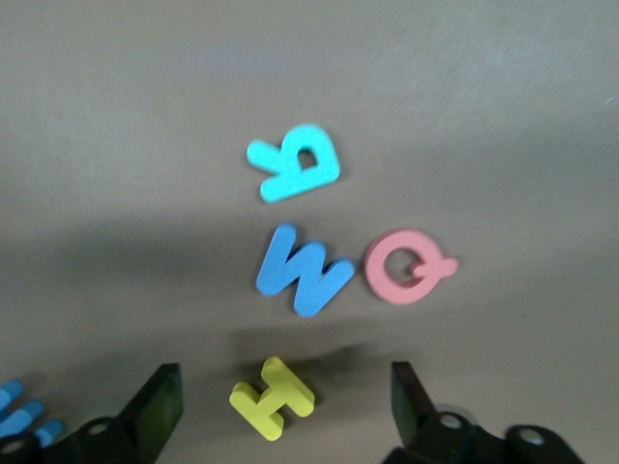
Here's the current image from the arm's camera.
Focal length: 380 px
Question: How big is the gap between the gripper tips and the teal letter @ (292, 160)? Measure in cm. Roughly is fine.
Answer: 9

